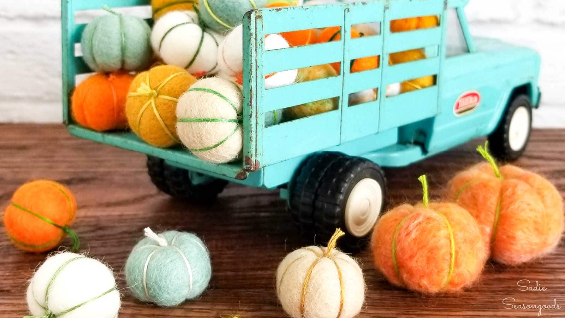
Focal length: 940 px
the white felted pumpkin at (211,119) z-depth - 50.3 centimeters.
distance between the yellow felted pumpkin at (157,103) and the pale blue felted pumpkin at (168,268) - 9.9 centimeters.
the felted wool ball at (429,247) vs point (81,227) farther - Point (81,227).
